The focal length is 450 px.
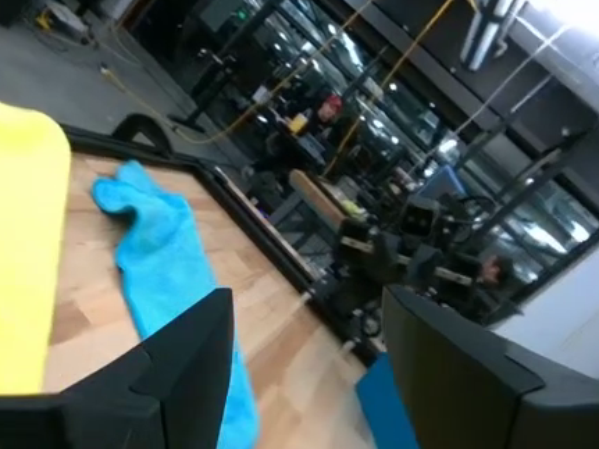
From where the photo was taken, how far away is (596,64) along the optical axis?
3.90 m

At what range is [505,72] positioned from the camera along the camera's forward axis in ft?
14.16

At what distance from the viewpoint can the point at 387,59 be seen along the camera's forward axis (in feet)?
14.46

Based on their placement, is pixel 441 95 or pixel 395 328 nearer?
pixel 395 328

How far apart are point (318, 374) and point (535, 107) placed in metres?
4.42

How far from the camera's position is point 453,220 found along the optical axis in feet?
2.14

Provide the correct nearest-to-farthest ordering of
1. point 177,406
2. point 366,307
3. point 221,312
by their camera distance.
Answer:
point 177,406
point 221,312
point 366,307

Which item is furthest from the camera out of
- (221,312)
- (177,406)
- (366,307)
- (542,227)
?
(542,227)

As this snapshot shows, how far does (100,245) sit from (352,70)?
168.91 inches

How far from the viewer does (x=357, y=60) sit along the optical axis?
172.71 inches

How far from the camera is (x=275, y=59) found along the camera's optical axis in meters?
4.46

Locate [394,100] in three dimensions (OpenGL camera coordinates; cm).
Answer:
(89.4, 118.4, -440.0)

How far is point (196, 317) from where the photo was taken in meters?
0.08

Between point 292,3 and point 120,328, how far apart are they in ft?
15.31

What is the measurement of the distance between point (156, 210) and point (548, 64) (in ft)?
15.14

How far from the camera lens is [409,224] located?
2.073 feet

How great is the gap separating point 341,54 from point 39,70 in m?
2.66

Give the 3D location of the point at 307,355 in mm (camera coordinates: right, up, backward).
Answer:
(10, -181, -624)

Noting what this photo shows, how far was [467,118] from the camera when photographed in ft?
14.30

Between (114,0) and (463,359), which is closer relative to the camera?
(463,359)

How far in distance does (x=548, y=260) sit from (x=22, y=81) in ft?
14.31

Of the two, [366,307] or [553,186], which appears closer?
[366,307]

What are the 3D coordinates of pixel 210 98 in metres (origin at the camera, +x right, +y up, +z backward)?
(-0.924, 1.305, -4.596)
